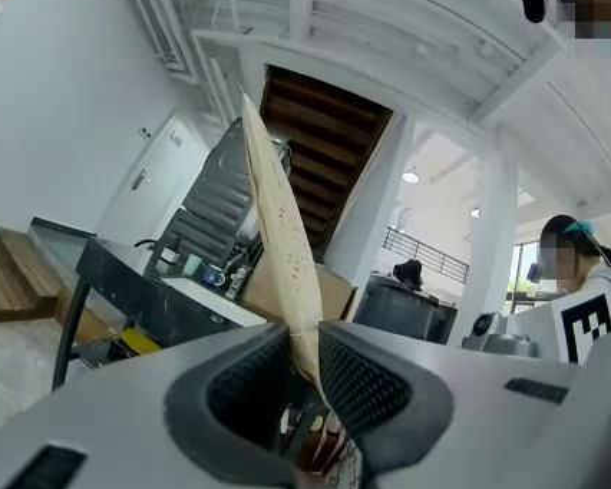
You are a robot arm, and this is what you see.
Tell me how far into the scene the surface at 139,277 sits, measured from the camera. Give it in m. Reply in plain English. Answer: The camera is 0.59m from the surface at 139,277.
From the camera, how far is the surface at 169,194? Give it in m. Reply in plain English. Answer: 3.06m, roughly.
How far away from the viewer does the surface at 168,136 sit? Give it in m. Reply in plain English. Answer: Looks like 2.45m.
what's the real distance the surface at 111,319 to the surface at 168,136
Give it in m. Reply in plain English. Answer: About 2.57m apart.
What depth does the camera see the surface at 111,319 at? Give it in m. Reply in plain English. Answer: Maybe 0.92m.
